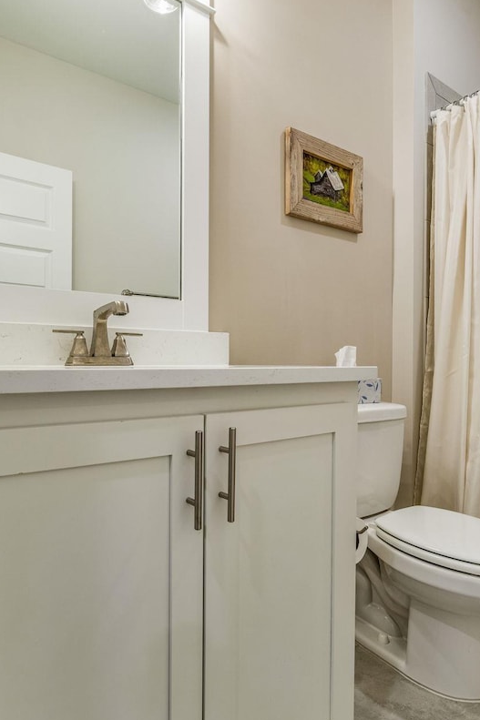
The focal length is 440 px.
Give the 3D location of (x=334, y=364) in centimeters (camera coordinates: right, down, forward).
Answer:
(34, 2, 158)

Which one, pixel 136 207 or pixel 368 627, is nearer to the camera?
pixel 136 207

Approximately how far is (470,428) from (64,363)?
147 cm

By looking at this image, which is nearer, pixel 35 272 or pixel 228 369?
pixel 228 369

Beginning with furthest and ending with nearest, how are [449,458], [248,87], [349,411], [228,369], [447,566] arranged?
[449,458]
[248,87]
[447,566]
[349,411]
[228,369]

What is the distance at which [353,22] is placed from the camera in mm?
1701

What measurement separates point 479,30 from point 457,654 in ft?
8.46

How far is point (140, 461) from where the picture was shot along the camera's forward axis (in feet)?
2.18

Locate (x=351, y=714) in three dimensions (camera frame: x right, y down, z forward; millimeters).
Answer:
(239, 762, 941)

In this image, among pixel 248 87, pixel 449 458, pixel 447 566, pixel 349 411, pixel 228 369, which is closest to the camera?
pixel 228 369

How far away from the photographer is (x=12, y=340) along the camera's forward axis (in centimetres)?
95

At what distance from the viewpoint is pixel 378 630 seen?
1.43m

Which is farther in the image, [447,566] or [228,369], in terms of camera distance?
[447,566]

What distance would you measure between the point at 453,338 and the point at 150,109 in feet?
4.49

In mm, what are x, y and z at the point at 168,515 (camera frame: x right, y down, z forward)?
(-112, 242, 685)

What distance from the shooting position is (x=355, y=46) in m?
1.70

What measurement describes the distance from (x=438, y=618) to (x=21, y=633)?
1132mm

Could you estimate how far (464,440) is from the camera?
1.68 meters

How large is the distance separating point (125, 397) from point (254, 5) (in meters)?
1.40

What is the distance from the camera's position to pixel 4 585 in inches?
21.9

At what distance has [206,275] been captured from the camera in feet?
4.13

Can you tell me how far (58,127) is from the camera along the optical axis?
1.06m

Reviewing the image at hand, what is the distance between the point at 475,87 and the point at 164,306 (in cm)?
195
